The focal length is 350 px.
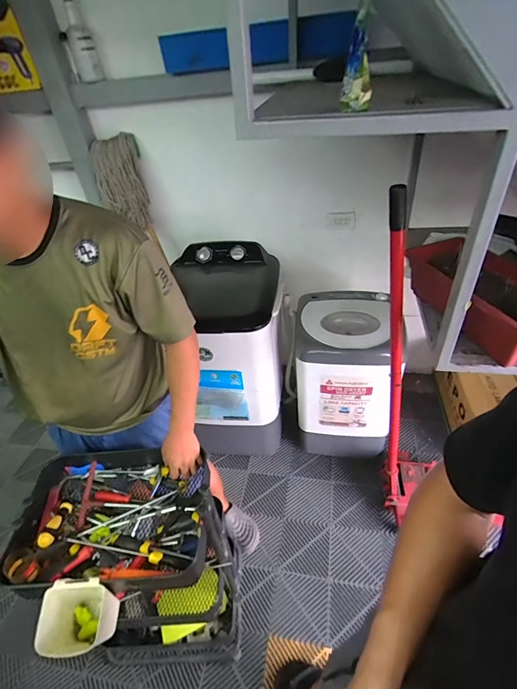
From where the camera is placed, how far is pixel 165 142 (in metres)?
1.48

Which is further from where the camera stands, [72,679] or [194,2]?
[72,679]

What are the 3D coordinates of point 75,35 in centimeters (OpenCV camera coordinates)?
(-65.9, -111.3, 127.8)

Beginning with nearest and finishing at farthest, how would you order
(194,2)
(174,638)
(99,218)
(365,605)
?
(99,218)
(194,2)
(174,638)
(365,605)

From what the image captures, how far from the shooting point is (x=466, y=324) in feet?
2.70

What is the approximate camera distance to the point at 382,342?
1.29 m

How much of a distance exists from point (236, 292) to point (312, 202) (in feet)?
1.65

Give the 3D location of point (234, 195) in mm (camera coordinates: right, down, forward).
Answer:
(-108, -672, 1601)

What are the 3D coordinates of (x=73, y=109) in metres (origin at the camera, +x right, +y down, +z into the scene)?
(-0.728, -0.925, 1.396)

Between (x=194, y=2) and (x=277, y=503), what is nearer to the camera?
(x=194, y=2)

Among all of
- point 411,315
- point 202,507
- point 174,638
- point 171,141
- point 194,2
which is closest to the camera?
point 202,507

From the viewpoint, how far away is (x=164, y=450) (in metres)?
0.88

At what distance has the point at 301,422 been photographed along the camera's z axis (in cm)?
159.8

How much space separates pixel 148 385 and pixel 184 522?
0.35 metres

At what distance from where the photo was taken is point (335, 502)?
1549mm

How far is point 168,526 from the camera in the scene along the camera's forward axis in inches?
32.94

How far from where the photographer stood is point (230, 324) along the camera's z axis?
122.5 centimetres

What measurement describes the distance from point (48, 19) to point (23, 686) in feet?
7.44

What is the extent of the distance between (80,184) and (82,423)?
1.23 m

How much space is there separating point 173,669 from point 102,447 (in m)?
0.83

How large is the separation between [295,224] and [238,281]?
1.425 ft

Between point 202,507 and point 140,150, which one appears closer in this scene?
point 202,507

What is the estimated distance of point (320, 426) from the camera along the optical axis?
1572 millimetres
